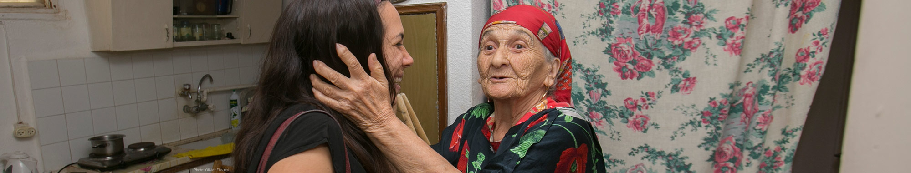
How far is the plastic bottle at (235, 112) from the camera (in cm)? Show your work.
Endpoints: (233, 90), (236, 129)
True size: about 28.8 cm
Apparent size = sqrt((236 - 233)^2 + (129 - 90)^2) = 39 px
Focal length: about 500 px
Distance from the camera = focal length * true size / apparent size = 500 * 28.8 / 39 = 369.2 cm
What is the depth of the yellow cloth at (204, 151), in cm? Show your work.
Endpoints: (173, 156), (234, 146)
True size: about 39.8 cm
Apparent size = sqrt((234 - 173)^2 + (156 - 146)^2) = 62 px
Distance from the camera = focal length * true size / apparent size = 500 * 39.8 / 62 = 321.0 cm
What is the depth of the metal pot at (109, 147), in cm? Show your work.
Endpoints: (89, 141), (125, 136)
True size: about 20.4 cm
Apparent size = sqrt((125 - 89)^2 + (141 - 136)^2) = 36 px
Distance from the camera = focal length * true size / apparent size = 500 * 20.4 / 36 = 283.3 cm
